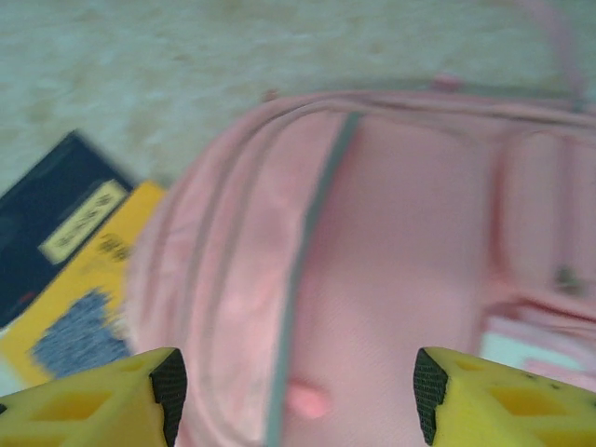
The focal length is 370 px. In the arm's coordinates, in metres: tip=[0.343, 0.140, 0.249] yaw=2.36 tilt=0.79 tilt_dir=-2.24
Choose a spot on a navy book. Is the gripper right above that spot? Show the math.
Navy book: at (57, 207)
Where the gripper would land: (322, 358)
Offset right in the picture ≈ -0.277 m
Offset up in the picture ≈ 0.147 m
Picture right, in the arm's axes = (cos(yaw), sin(yaw)) = (cos(2.36), sin(2.36)) = (-0.710, 0.704)
Picture up, in the arm's axes = (-sin(yaw), cos(yaw)) = (-0.704, -0.710)
Move = offset right * picture right + offset up * picture up = -0.277 * (-0.710, 0.704) + 0.147 * (-0.704, -0.710) = (0.093, -0.299) m
Target = tip + move = (0.343, 0.140) + (0.093, -0.299) = (0.436, -0.159) m
Distance to move = sqrt(0.093^2 + (-0.299)^2) = 0.313 m
Lined up (within 0.02 m)? 0.313 >= 0.02, so no
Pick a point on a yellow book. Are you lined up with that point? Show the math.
Yellow book: at (65, 335)
Where the gripper would land: (322, 358)
Offset right in the picture ≈ -0.237 m
Offset up in the picture ≈ 0.017 m
Picture right, in the arm's axes = (cos(yaw), sin(yaw)) = (cos(2.36), sin(2.36)) = (-0.710, 0.704)
Picture up, in the arm's axes = (-sin(yaw), cos(yaw)) = (-0.704, -0.710)
Move = offset right * picture right + offset up * picture up = -0.237 * (-0.710, 0.704) + 0.017 * (-0.704, -0.710) = (0.156, -0.179) m
Target = tip + move = (0.343, 0.140) + (0.156, -0.179) = (0.499, -0.039) m
Distance to move = sqrt(0.156^2 + (-0.179)^2) = 0.237 m
Lined up (within 0.02 m)? 0.237 >= 0.02, so no
